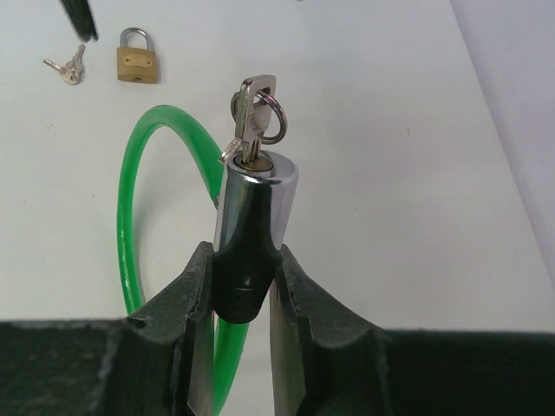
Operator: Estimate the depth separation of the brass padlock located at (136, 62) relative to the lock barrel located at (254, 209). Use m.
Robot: 0.246 m
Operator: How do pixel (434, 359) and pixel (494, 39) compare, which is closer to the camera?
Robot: Pixel (434, 359)
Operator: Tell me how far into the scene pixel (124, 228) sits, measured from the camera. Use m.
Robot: 0.296 m
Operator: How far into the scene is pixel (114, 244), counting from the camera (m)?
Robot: 0.313 m
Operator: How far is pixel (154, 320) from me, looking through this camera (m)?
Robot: 0.074 m
